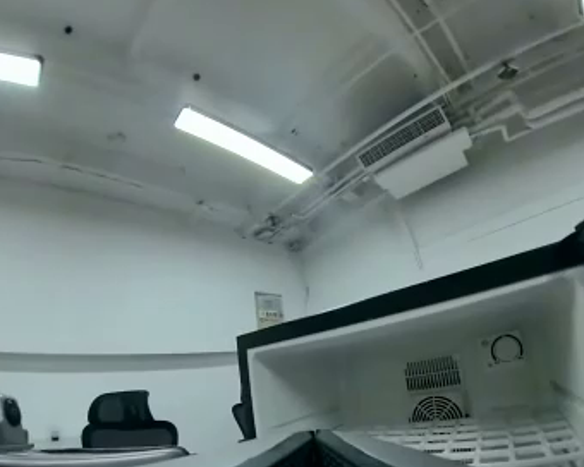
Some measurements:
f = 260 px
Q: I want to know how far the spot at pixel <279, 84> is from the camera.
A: The camera is 91.1 in from the spot at pixel <279, 84>.
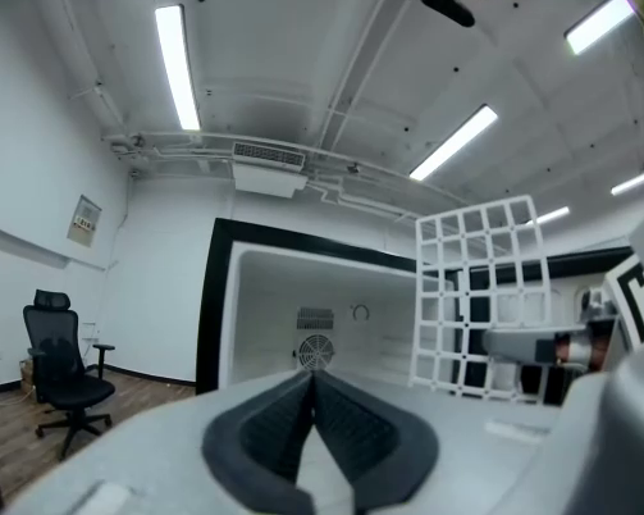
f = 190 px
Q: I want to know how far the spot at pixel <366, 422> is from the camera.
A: The camera is 2.4 in from the spot at pixel <366, 422>.
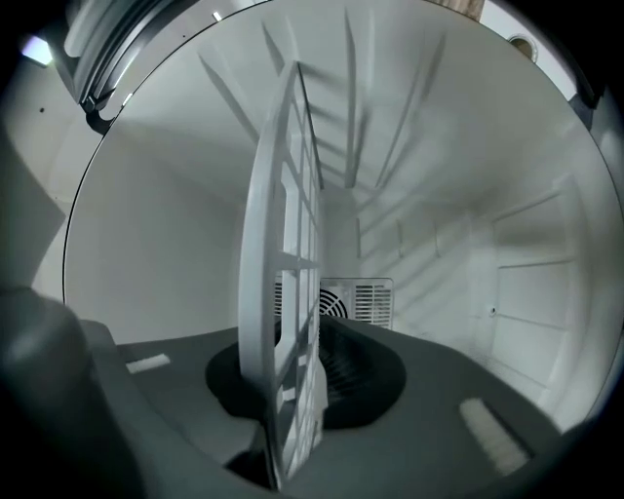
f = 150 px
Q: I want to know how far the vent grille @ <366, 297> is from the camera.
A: The camera is 6.9 in from the vent grille @ <366, 297>.
